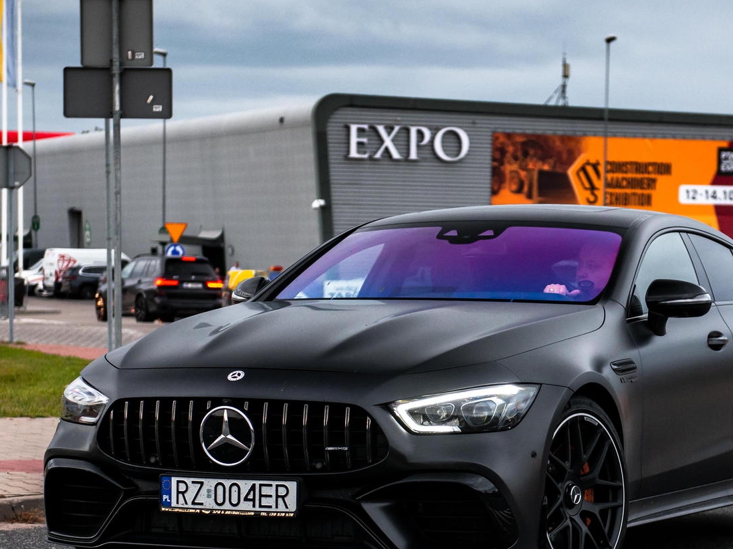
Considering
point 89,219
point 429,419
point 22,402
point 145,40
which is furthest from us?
point 89,219

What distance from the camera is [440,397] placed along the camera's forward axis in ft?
20.4

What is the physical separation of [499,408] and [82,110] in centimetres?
679

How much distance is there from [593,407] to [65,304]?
4419cm

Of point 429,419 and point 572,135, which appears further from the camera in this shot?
point 572,135

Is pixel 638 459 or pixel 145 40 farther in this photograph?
pixel 145 40

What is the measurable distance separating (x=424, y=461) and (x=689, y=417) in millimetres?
1826

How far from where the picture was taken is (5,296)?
123ft

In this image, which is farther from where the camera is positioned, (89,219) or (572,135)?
(89,219)

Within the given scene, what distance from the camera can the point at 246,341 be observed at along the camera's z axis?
669cm

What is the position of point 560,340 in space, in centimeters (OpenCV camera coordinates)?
(73, 25, 670)

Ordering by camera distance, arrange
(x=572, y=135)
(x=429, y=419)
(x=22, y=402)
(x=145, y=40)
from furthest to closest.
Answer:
1. (x=572, y=135)
2. (x=22, y=402)
3. (x=145, y=40)
4. (x=429, y=419)

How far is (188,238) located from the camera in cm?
6488

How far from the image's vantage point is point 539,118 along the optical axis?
58.5 m

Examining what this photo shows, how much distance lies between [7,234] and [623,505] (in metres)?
33.2

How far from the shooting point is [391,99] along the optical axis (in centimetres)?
5617

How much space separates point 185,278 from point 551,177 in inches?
895

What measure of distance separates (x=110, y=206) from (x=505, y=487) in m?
7.46

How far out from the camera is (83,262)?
183 ft

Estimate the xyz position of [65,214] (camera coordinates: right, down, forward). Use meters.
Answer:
(-13.10, -2.59, 78.95)

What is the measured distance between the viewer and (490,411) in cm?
626

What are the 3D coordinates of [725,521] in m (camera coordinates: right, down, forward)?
(1.92, 1.32, 9.40)

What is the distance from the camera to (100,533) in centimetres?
660
